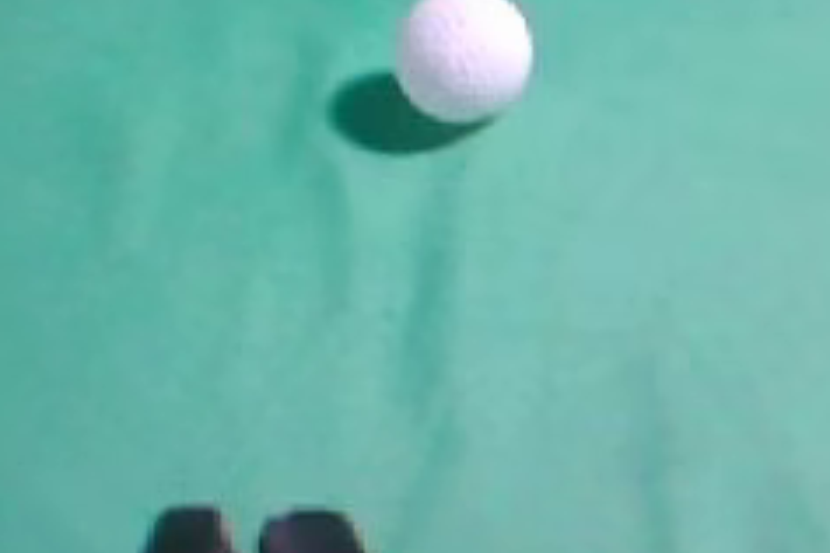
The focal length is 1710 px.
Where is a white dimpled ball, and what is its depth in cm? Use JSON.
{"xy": [464, 43], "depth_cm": 49.7}
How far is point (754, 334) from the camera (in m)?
0.438
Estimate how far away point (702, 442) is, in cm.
41.7
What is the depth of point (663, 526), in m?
0.402
